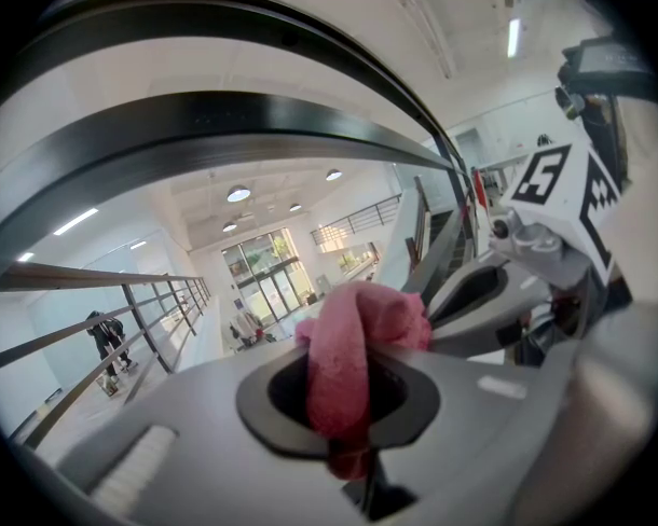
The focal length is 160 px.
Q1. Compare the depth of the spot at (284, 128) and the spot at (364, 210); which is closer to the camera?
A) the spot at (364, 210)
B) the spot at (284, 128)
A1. B) the spot at (284, 128)

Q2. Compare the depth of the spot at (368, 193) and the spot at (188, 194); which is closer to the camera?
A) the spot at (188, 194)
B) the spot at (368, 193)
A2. A) the spot at (188, 194)

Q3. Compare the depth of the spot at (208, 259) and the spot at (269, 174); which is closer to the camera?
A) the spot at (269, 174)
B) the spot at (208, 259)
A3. A) the spot at (269, 174)

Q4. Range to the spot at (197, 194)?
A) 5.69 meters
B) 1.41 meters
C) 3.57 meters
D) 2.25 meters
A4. C) 3.57 meters

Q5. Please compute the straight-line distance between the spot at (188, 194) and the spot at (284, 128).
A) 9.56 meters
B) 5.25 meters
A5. B) 5.25 meters

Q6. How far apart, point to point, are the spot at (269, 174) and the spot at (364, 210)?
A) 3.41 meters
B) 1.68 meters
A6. A) 3.41 meters

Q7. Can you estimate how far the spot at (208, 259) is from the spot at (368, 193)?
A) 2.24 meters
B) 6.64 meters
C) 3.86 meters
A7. B) 6.64 meters

